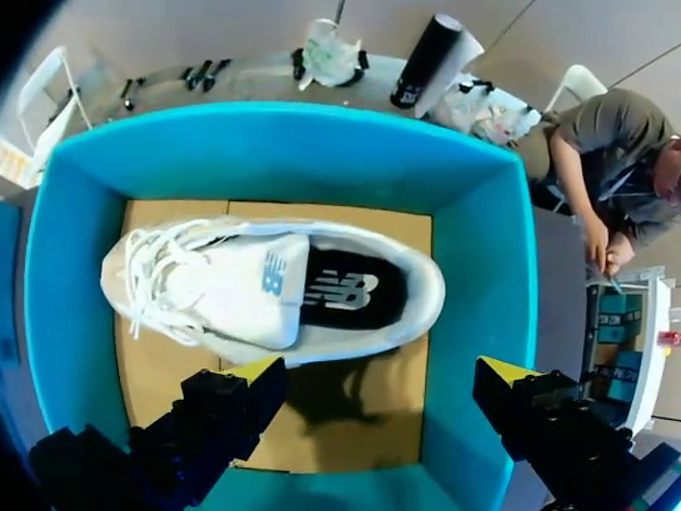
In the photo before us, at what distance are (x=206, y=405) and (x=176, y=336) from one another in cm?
8.2

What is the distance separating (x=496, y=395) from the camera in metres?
0.078

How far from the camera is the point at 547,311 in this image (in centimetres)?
28.0

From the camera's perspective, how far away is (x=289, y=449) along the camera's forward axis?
213 millimetres

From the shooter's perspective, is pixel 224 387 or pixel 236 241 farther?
pixel 236 241

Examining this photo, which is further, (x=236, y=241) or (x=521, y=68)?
(x=521, y=68)

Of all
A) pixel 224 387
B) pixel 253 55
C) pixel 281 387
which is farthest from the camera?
pixel 253 55

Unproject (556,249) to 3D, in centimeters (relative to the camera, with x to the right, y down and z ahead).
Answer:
(32.4, -1.3, 29.9)

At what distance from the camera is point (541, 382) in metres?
0.061

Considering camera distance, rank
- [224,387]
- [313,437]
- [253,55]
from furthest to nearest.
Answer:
[253,55] > [313,437] > [224,387]

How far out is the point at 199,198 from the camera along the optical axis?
23.5 cm

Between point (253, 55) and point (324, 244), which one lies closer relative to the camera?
point (324, 244)

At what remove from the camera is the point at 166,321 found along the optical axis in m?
0.128

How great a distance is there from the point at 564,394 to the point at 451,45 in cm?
121.2

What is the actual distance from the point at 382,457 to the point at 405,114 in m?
1.400

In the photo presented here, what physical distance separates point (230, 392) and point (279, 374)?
0.128 ft

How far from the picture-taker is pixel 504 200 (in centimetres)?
15.0

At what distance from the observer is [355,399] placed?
229mm

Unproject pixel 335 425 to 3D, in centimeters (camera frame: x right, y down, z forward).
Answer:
(-1.1, 16.7, 22.2)

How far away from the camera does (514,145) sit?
62.1 cm

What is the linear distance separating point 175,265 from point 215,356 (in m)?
0.117

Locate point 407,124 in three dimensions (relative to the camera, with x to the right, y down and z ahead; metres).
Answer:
(0.035, -0.073, 0.128)

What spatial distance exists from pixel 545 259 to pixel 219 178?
410mm
